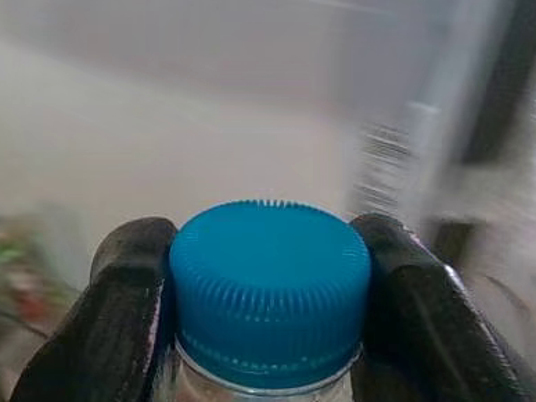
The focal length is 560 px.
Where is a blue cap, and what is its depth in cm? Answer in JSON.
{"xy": [270, 273], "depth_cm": 7.4}
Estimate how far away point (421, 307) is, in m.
0.07
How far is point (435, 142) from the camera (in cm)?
31.9
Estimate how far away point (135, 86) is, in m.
0.44
